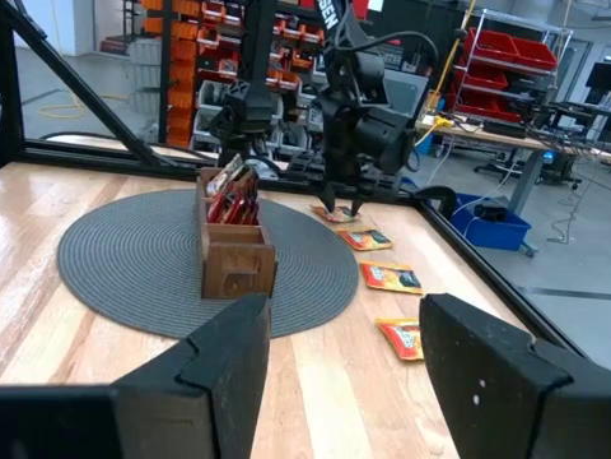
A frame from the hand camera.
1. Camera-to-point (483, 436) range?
0.07 m
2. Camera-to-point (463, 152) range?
4.42 m
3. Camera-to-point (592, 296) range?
2.26 m
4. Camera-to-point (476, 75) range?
3.44 m
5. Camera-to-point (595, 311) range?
2.11 m
